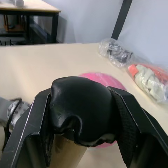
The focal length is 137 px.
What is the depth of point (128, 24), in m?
1.013
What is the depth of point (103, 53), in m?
0.822
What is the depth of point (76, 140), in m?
0.063
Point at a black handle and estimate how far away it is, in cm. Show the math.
Pixel: (81, 108)
Opposite edges: (48, 108), (118, 115)
Span in pixels = sqrt((118 - 48)^2 + (115 - 108)^2) = 70 px
Actual span ≈ 3.7 cm
Depth = focal length * actual span / span in pixels = 137 * 3.7 / 70 = 7.2 cm
